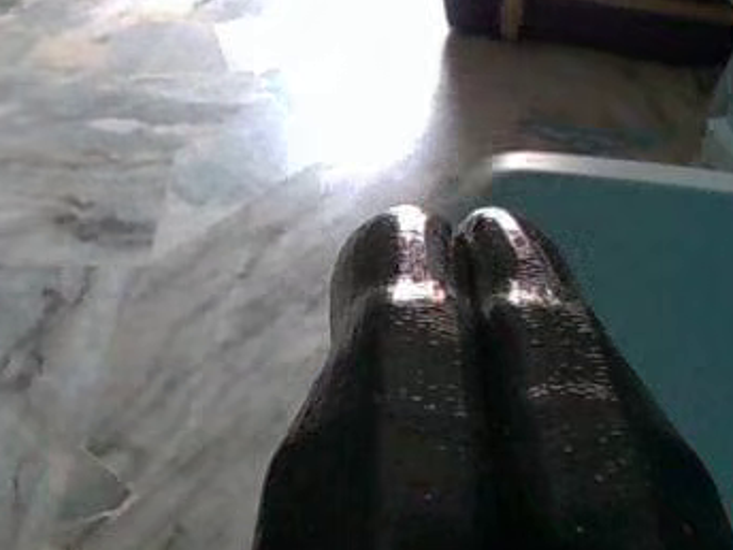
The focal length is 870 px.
Would the spot at (124, 235) be farther from the viewpoint than the spot at (184, 399)? -> Yes
How much distance separates the camera from the spot at (467, 227)? -> Roughly 10 centimeters from the viewpoint.
If you measured straight from the spot at (188, 369) to the spot at (124, 235) with a ruler, what would you get? -> About 32 centimeters apart.
What's the distance between the spot at (467, 227) and the spot at (237, 378)? -> Roughly 113 centimeters in a straight line.
Depth comparison between the spot at (188, 369) and the spot at (237, 201): which is farther? -> That would be the spot at (237, 201).
How far from the camera would you say the spot at (122, 322) is? -> Maybe 127 centimeters.
